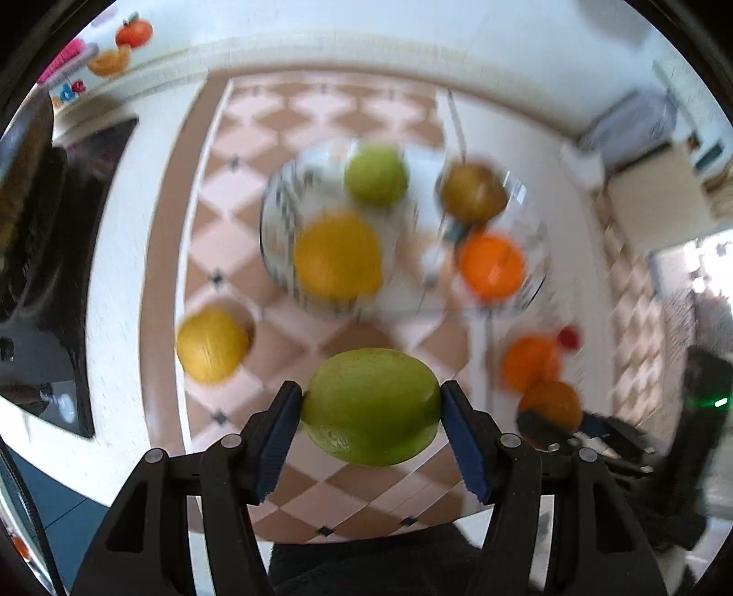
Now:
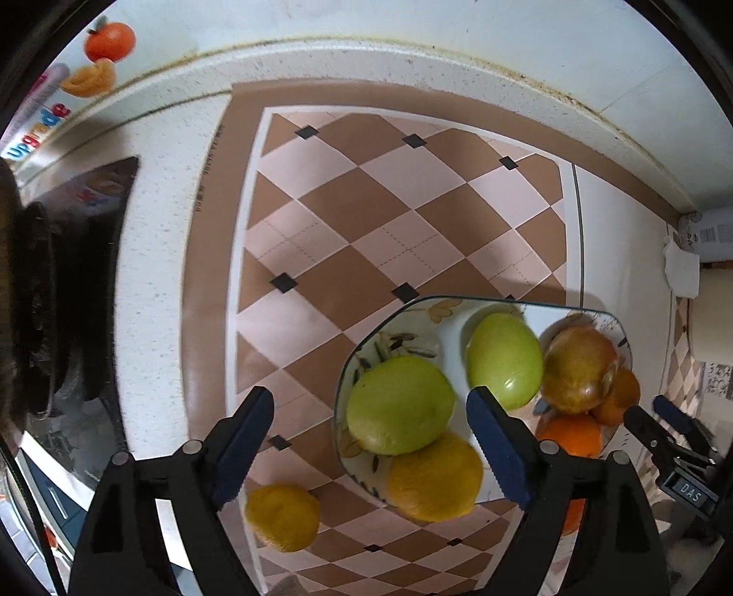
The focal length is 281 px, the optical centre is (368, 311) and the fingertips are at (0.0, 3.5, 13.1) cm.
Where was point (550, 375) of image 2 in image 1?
[449, 197]
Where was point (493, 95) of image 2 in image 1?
[379, 56]
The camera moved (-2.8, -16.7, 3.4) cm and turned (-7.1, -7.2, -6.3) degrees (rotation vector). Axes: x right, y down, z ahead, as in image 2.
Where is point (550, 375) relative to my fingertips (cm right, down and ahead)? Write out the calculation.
Match in image 1: (449, 197)
Lens distortion: too large to triangulate
Depth ~ 15.8 cm
Right of the camera ~ 12.3 cm
Down from the camera ~ 4.3 cm
From the fingertips = (right, down, depth) - fingertips = (12.3, 4.3, 15.8) - (0.0, 3.5, 13.1) = (12.3, 0.8, 2.7) cm
Between the fingers? no
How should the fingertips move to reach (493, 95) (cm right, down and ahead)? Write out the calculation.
Match in image 1: (379, 56)
Lens distortion: too large to triangulate
Depth ~ 17.3 cm
Right of the camera ~ 10.9 cm
Down from the camera ~ -18.9 cm
From the fingertips = (right, down, depth) - fingertips = (10.9, -18.9, 17.3) - (0.0, 3.5, 13.1) = (10.9, -22.4, 4.2) cm
Between the fingers? no
